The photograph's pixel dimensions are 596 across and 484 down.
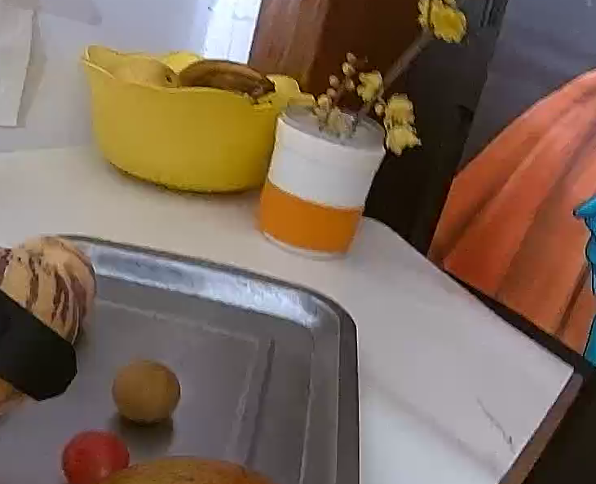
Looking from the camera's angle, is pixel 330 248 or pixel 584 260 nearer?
pixel 330 248

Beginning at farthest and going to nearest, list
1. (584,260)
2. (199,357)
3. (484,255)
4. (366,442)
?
(484,255) → (584,260) → (199,357) → (366,442)

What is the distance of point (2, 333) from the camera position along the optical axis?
0.394 feet

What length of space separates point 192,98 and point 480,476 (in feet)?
1.015

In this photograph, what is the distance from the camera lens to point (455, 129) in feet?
2.378

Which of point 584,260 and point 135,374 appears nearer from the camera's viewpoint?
point 135,374

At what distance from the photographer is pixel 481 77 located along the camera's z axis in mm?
691

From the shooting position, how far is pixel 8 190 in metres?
0.423

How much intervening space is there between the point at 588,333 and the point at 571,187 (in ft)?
0.554

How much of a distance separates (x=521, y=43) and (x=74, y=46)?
0.482 meters

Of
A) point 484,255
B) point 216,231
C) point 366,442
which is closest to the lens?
point 366,442

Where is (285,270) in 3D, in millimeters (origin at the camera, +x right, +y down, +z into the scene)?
(-8, 20, 421)

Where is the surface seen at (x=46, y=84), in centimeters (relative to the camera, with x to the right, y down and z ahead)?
(-21.6, -15.1, 50.7)

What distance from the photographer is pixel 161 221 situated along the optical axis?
43.9 centimetres

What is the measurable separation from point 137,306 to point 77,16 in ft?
1.064

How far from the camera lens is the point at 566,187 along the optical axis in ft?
2.170

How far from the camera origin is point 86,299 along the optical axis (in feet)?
0.900

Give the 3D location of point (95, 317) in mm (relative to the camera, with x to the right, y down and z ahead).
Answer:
(-103, 37, 300)

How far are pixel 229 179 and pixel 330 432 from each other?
284 mm

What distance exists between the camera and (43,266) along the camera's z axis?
0.260 meters

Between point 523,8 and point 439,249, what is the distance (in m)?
0.322

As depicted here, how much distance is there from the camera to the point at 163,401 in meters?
0.232

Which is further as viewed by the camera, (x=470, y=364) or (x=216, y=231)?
(x=216, y=231)
